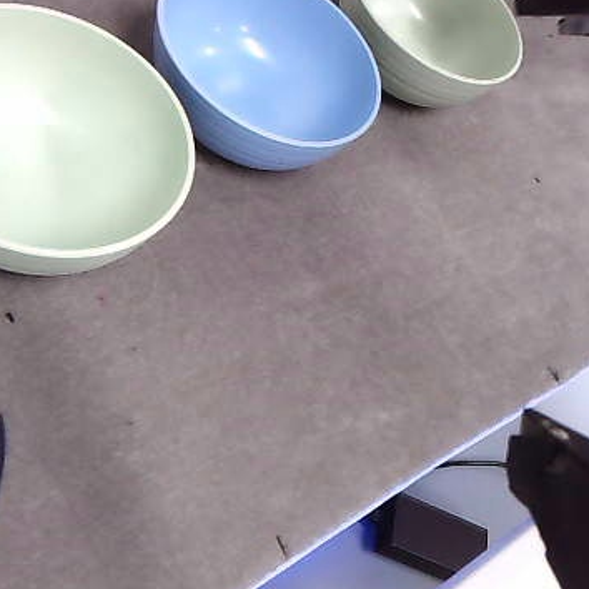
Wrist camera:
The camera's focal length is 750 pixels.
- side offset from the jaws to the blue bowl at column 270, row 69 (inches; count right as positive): 0.2
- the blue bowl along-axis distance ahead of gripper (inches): 15.6
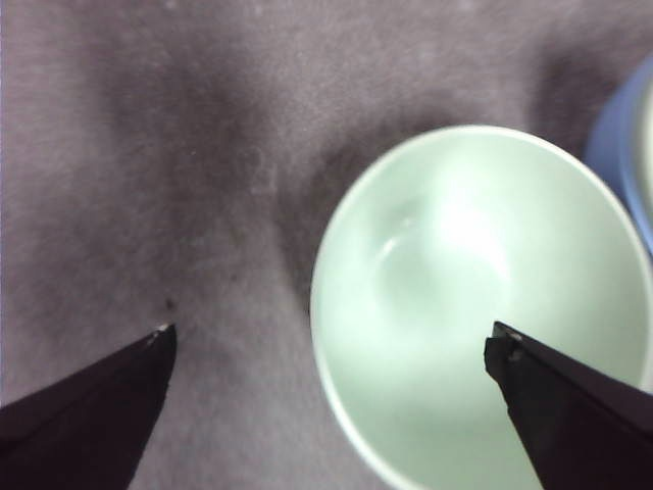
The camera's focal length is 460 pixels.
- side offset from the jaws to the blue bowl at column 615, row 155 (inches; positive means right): 4.8
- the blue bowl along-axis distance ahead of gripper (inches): 3.9
